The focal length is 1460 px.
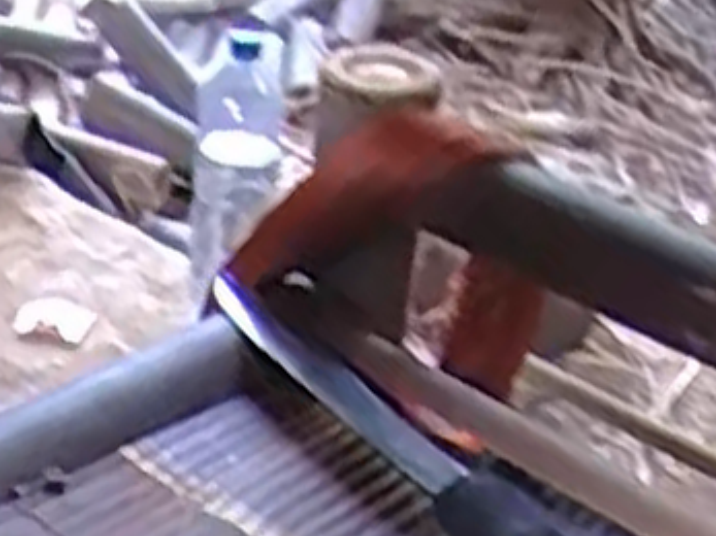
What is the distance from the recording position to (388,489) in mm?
767

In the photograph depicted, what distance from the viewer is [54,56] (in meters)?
2.19

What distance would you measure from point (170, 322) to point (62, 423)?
0.75 m

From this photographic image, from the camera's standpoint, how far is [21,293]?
149.5 cm

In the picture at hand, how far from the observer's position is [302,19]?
9.022 feet

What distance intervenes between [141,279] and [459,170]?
0.79 metres

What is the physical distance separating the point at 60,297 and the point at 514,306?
0.67 metres

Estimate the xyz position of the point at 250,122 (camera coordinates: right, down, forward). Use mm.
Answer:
(-104, -141, 1419)

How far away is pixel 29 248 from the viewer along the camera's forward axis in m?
1.57

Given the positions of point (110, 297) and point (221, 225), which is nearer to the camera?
point (221, 225)

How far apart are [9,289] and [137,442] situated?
750mm

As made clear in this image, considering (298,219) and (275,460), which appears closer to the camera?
(275,460)

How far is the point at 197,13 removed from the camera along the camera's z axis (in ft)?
8.91

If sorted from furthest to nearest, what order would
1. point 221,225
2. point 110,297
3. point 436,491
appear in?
point 110,297 > point 221,225 > point 436,491

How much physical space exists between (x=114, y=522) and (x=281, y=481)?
4.26 inches

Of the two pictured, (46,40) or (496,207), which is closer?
(496,207)

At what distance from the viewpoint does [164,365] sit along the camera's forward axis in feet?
2.68

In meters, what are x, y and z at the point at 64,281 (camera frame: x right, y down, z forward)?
(-0.310, 0.014, 1.535)

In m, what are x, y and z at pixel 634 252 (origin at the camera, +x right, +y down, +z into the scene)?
(0.146, -0.008, 0.780)

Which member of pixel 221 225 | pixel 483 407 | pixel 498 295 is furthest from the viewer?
pixel 221 225

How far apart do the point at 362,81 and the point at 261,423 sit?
204 millimetres

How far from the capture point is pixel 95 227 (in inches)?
64.13

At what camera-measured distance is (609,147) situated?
98.07 inches
